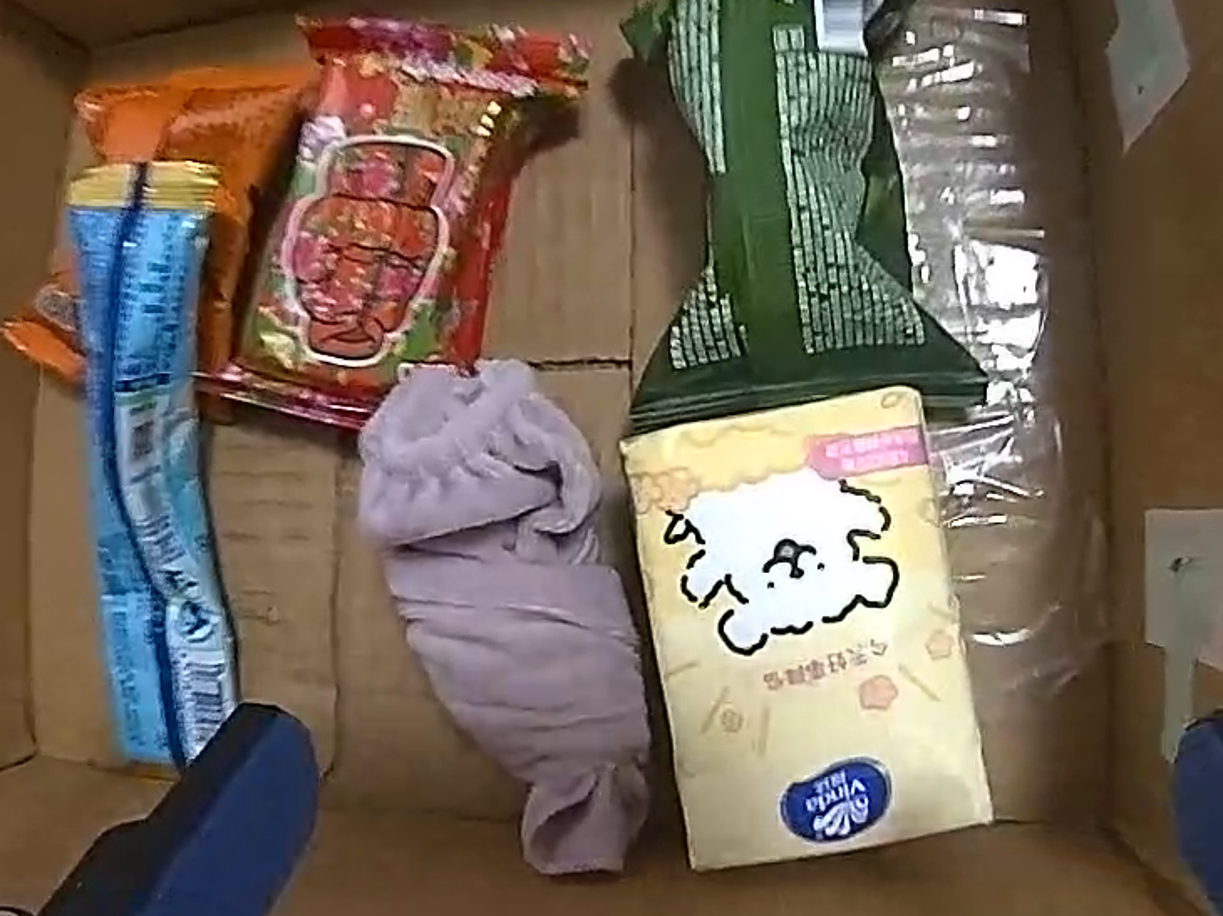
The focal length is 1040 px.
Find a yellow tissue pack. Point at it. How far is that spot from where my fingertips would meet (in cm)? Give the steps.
Where the fingertips would meet: at (750, 696), depth ≈ 12.9 cm
Yellow tissue pack: at (801, 607), depth ≈ 19.4 cm
Forward = object depth - fingertip depth = 19.4 - 12.9 = 6.5 cm
Right of the fingertips ≈ 1.0 cm
Down from the fingertips ≈ 0.1 cm
Straight-line distance = sqrt(forward^2 + right^2 + down^2) = sqrt(6.5^2 + 1.0^2 + 0.1^2) = 6.6 cm
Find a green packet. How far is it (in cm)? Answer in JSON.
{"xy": [801, 188], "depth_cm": 20.6}
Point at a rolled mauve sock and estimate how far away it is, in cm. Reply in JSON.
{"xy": [516, 573], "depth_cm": 20.5}
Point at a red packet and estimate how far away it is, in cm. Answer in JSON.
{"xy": [391, 238], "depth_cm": 23.8}
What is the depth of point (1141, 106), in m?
0.20
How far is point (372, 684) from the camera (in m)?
0.25
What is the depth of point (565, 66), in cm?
24.2
